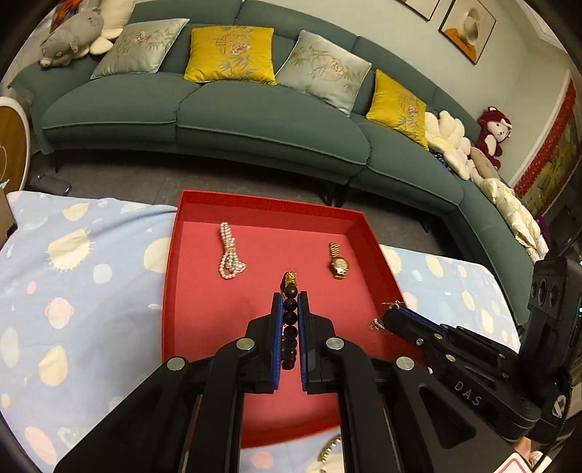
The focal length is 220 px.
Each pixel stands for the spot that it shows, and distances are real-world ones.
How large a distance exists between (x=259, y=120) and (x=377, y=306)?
0.640 m

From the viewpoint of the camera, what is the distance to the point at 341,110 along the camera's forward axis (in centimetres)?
94.3

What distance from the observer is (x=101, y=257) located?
184 millimetres

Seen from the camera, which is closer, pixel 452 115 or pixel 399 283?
pixel 399 283

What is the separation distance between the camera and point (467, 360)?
86mm

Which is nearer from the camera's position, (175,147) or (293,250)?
(293,250)

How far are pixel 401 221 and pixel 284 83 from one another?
38.93 inches

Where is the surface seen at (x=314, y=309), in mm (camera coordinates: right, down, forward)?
(25, 72, 243)

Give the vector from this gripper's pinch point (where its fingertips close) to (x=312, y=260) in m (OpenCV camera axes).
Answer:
(0.026, -0.014, 0.154)

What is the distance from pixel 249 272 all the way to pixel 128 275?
135mm

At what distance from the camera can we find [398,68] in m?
0.987

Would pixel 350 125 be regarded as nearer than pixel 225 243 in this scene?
No

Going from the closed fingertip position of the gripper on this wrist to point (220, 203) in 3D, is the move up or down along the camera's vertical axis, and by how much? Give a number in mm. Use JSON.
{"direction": "up", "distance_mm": 81}

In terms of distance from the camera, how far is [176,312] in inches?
7.30

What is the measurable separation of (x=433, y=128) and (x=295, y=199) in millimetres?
1043

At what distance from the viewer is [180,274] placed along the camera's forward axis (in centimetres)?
21.0

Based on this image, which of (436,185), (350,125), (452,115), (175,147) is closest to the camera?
(175,147)

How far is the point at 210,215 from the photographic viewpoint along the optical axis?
25.3cm

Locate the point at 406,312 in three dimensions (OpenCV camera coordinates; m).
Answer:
(0.085, 0.050, 0.147)

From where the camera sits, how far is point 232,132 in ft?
2.066

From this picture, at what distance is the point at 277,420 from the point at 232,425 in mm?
156

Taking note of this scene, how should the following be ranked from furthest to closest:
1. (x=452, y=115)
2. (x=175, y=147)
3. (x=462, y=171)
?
(x=452, y=115), (x=462, y=171), (x=175, y=147)

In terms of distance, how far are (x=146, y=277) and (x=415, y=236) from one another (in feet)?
4.301

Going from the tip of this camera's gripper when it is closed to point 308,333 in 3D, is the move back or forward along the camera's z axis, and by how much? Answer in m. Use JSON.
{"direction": "back", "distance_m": 0.046}

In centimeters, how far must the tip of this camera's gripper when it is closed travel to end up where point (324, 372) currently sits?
6.5

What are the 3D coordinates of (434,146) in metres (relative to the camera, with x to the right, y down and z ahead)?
(0.837, -0.578, 1.039)

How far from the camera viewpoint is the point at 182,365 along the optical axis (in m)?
0.062
